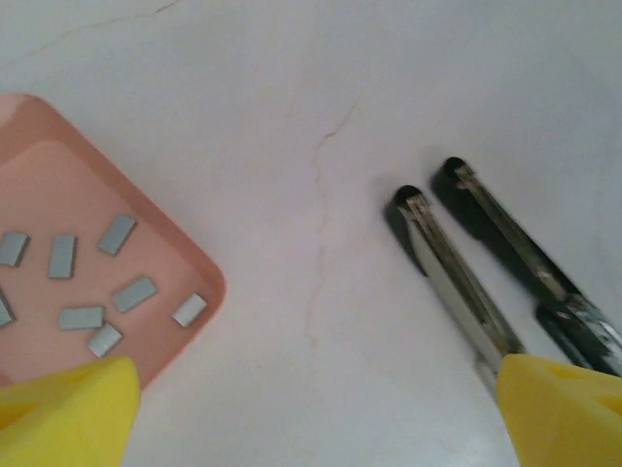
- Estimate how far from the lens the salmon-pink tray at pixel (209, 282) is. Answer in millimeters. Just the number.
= 255
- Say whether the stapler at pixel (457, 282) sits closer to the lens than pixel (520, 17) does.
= yes
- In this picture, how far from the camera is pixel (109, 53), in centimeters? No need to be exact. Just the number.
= 29
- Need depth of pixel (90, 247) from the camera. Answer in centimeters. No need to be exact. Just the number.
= 25
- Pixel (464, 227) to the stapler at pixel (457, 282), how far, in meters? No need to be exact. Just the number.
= 0.06
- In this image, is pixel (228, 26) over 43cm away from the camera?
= no
